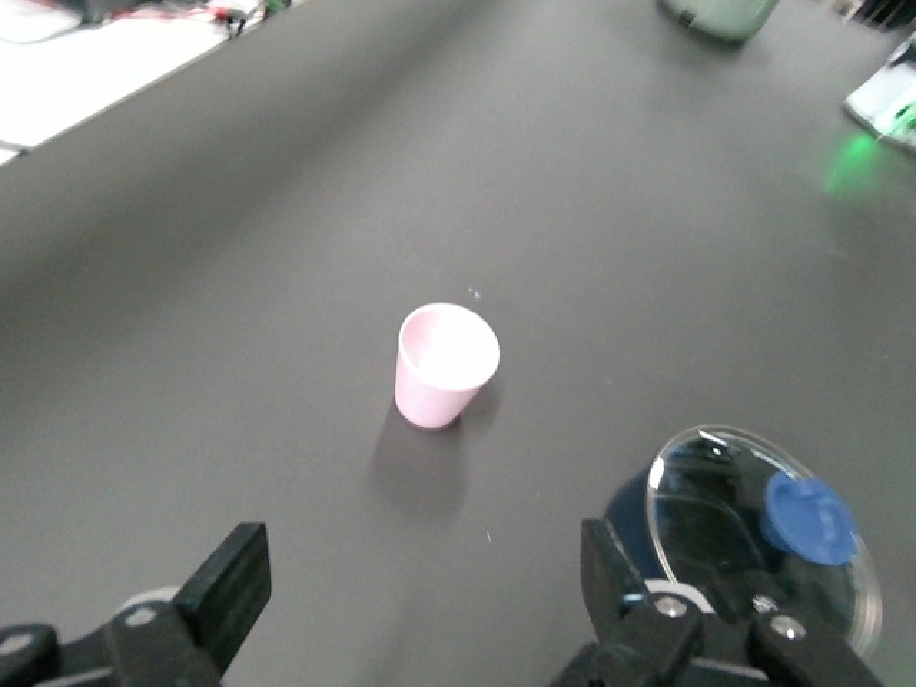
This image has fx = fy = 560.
How much do the fingers need to go left or right to get in line with the saucepan at 746,523?
Right: 20.4 centimeters
How far is the saucepan at 746,523 in front of your fingers, counting only the gripper's forward direction?
20.7 centimeters
Where along the depth axis is the cup at 445,367, counting from the camera?
44.3 centimeters
